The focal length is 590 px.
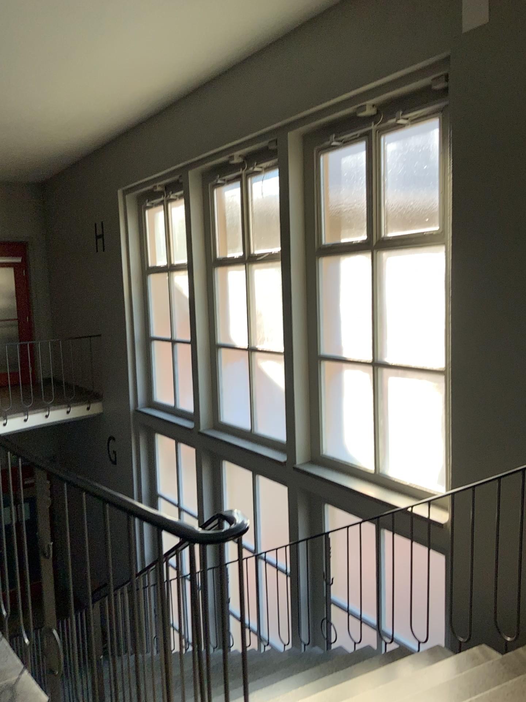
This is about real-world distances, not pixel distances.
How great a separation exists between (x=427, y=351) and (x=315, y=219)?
4.88ft

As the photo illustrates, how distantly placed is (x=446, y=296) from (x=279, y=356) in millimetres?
1886

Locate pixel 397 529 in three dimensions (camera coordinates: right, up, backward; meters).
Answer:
(0.90, -1.22, -3.98)

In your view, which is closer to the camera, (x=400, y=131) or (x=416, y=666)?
(x=416, y=666)

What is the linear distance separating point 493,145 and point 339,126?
144cm

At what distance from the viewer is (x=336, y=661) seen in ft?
11.6

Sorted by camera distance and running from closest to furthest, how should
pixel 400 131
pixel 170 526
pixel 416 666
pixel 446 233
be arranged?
1. pixel 170 526
2. pixel 416 666
3. pixel 446 233
4. pixel 400 131

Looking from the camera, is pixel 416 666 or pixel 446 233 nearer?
pixel 416 666

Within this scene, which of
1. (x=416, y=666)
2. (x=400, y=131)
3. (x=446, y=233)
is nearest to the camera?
(x=416, y=666)

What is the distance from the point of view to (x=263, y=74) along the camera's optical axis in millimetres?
4703

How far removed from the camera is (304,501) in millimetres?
4938

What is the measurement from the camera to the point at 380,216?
4.13 meters

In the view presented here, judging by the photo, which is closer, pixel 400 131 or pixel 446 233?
pixel 446 233

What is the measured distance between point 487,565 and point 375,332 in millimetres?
1696

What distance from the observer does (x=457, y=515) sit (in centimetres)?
342

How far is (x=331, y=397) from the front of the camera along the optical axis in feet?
15.6

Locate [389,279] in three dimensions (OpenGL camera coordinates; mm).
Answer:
(888, 492, -4164)

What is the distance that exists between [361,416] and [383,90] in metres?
2.27

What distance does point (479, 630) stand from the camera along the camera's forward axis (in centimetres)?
342

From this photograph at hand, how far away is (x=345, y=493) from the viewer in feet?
14.5

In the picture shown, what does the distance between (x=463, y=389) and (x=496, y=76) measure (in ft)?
5.51

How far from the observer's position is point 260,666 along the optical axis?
3816 millimetres

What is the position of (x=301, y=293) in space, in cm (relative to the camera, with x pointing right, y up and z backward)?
(31, 46, -481)
